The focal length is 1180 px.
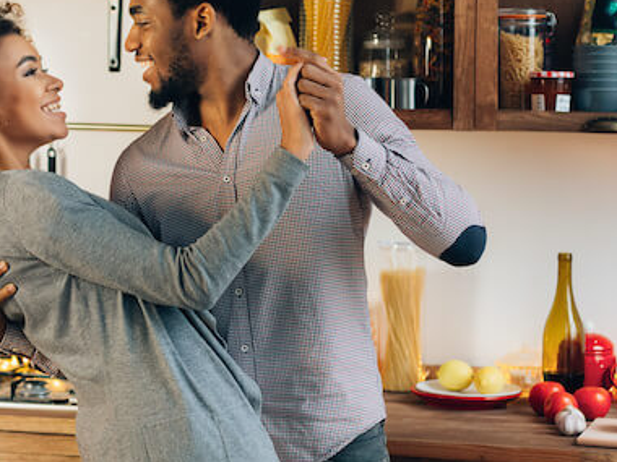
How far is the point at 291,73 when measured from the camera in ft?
5.23

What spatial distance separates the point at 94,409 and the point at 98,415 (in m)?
0.01

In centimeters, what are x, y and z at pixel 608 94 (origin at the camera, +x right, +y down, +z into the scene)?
(60, -27, 237)

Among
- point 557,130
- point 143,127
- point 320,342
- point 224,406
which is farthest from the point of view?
point 143,127

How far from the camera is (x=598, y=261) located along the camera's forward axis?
2.72 meters

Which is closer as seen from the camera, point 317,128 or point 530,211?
point 317,128

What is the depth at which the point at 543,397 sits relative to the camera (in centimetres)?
233

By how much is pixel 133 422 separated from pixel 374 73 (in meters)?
1.19

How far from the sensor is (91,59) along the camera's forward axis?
2.94m

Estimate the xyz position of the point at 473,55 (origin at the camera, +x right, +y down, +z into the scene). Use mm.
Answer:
(331, -352, 2364)

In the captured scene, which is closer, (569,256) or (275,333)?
(275,333)

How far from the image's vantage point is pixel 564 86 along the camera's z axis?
7.74 ft

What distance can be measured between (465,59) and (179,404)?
1.11 m

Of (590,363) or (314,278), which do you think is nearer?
(314,278)

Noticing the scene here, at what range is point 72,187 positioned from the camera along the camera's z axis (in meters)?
1.64

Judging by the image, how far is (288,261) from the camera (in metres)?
1.88

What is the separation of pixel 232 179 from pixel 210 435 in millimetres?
499

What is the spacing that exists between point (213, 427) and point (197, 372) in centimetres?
8

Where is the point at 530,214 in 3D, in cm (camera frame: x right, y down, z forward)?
(51, -4, 275)

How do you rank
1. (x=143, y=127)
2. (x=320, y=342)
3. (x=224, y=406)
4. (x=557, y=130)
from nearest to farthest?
(x=224, y=406) < (x=320, y=342) < (x=557, y=130) < (x=143, y=127)

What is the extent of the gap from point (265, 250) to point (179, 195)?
0.18 meters

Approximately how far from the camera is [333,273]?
6.20 feet

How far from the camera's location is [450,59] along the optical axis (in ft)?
8.05
